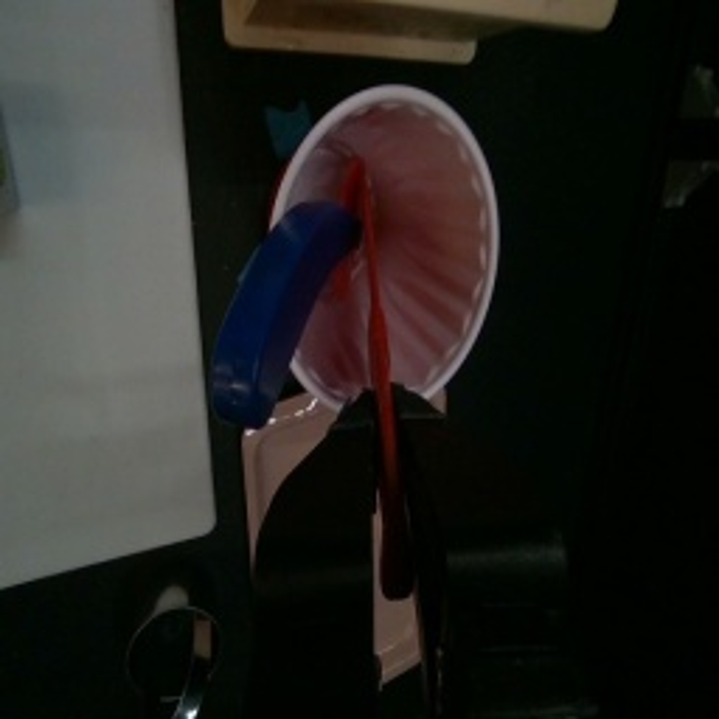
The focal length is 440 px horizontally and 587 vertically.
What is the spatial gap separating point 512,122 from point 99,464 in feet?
1.08

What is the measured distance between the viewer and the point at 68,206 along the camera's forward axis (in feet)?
0.76

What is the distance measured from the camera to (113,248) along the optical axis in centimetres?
24.3

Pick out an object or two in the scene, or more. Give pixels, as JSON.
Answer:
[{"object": "cup", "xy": [408, 254]}, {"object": "thin red knife", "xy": [388, 450]}, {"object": "blue knife", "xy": [282, 315]}]

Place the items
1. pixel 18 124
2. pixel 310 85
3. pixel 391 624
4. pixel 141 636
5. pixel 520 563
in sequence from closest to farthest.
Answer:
pixel 520 563
pixel 18 124
pixel 310 85
pixel 141 636
pixel 391 624

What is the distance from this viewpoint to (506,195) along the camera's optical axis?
0.34 meters

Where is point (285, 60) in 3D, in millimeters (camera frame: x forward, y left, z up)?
(252, 45, 130)

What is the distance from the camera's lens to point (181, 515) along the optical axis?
297 mm

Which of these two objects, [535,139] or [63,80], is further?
[535,139]

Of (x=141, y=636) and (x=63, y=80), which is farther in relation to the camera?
(x=141, y=636)

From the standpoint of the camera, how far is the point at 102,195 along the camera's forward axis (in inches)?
9.24

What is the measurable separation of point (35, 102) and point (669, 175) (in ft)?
1.57

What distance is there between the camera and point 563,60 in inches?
12.77

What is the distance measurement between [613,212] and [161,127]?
1.181 ft

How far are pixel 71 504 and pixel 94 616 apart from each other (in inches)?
2.60

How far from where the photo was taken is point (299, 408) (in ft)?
1.01

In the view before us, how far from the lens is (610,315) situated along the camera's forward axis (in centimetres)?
41.3

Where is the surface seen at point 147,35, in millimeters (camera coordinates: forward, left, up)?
(225, 111, 126)
